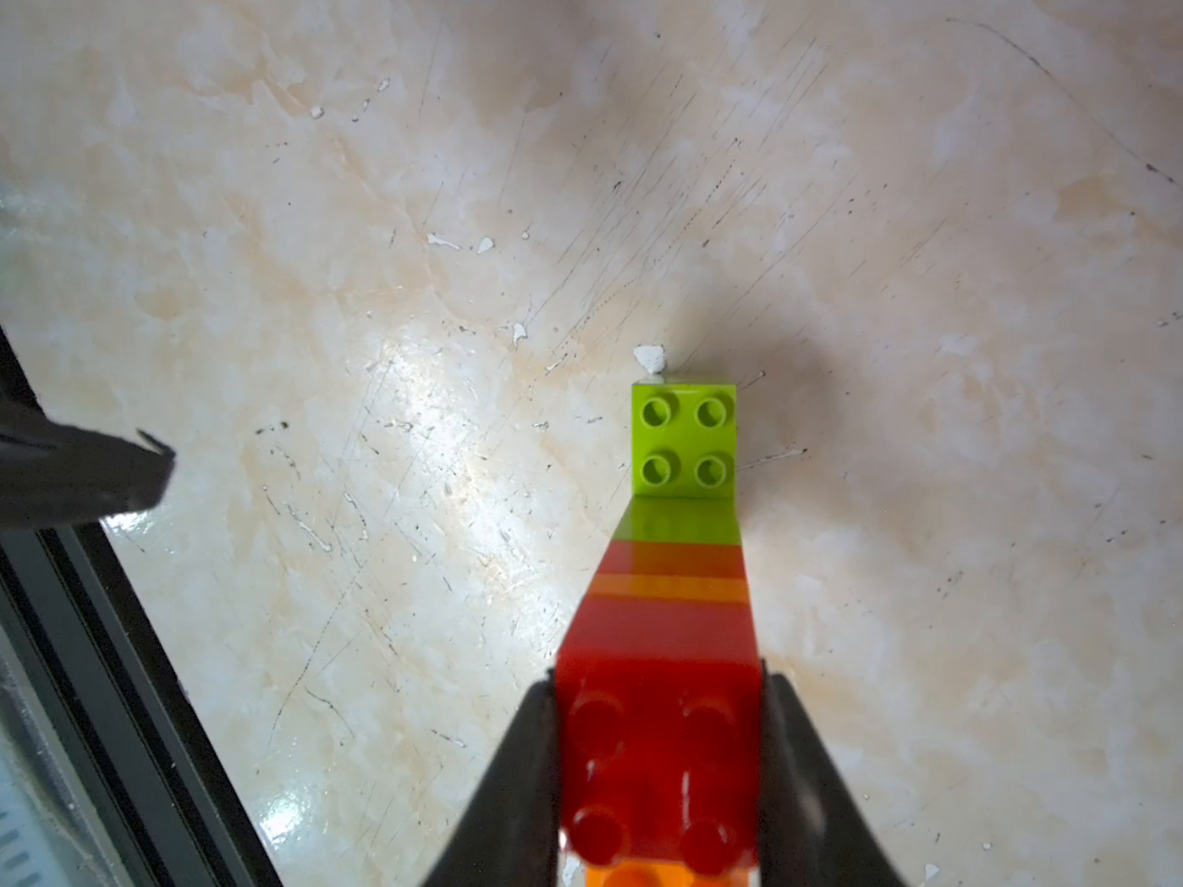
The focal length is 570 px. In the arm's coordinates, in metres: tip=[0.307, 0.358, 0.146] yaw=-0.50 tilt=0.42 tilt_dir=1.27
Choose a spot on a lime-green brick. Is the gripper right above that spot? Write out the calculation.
Lime-green brick: pixel (685, 422)
Where the gripper would land: (655, 711)
Offset right in the image ≈ 0.001 m
Offset up in the image ≈ 0.037 m
Image right, in the arm's axes = (cos(yaw), sin(yaw)) = (cos(-0.50), sin(-0.50)) = (0.878, -0.479)
Image up, in the arm's axes = (-sin(yaw), cos(yaw)) = (0.479, 0.878)
Move = offset right * image right + offset up * image up = 0.001 * (0.878, -0.479) + 0.037 * (0.479, 0.878) = (0.019, 0.032) m
Target = tip + move = (0.307, 0.358) + (0.019, 0.032) = (0.326, 0.390) m
Length of the move = sqrt(0.019^2 + 0.032^2) = 0.037 m
Lined up (within 0.02 m)? 0.037 >= 0.02, so no
